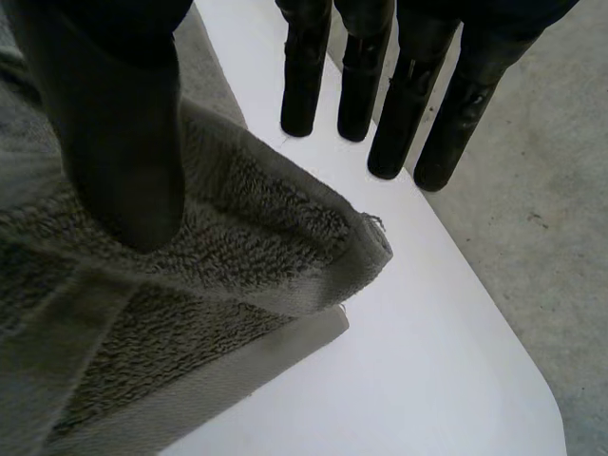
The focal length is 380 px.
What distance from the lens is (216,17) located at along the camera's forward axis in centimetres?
39.5

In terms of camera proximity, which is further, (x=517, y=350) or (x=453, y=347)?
(x=517, y=350)

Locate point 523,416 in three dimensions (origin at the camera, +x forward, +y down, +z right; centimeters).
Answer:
(38.3, 19.9, 23.1)

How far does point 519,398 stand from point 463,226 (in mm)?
231

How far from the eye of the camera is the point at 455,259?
0.504m

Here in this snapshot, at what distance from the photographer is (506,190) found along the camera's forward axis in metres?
0.503

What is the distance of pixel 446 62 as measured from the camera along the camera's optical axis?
0.510 metres

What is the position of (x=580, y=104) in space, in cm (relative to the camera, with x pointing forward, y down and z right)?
(44.6, -14.5, 33.7)

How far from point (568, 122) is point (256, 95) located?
0.380m

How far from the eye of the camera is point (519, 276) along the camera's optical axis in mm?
514

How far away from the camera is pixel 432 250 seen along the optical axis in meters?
0.462

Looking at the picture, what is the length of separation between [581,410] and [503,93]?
43.9 centimetres

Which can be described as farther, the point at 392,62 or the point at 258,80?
the point at 392,62

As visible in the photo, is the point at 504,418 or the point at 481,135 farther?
the point at 481,135

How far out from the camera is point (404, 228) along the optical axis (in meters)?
0.439

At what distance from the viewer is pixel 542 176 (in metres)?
0.479

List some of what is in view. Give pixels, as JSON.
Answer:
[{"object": "towel", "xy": [238, 238]}]

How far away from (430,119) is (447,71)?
0.066 metres
